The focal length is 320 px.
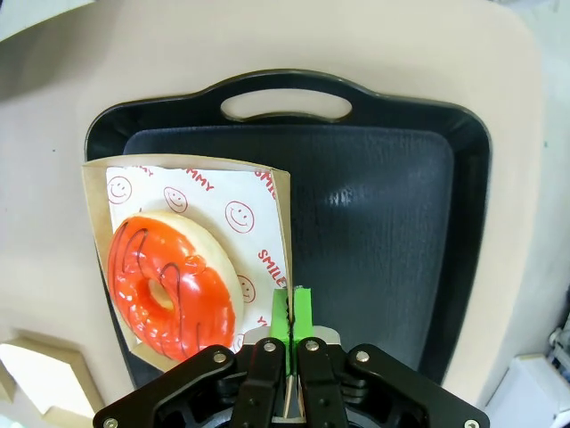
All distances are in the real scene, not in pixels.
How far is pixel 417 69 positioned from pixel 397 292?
0.173m

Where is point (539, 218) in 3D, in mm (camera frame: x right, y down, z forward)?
(1155, -12, 1157)

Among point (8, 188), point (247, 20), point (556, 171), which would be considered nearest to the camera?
point (247, 20)

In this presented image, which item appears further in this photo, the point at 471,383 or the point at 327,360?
the point at 471,383

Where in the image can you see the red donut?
(170, 289)

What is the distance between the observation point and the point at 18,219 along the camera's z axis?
0.243m

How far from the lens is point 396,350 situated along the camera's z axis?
265mm

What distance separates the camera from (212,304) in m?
0.149

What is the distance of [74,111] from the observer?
0.708ft

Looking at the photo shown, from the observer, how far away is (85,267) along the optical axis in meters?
0.254

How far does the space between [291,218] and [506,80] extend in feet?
0.689

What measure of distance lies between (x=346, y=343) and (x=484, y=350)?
0.511 ft

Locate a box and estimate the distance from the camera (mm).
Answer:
(95, 192), 167 mm

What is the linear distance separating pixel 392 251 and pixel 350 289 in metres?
0.044

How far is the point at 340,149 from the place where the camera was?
0.720 ft

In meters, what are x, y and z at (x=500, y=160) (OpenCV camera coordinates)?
(0.174, -0.050, 0.220)

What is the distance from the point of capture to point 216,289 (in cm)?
14.9

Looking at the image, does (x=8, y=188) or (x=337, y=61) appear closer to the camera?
(x=337, y=61)

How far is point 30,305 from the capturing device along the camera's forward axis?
10.70 inches
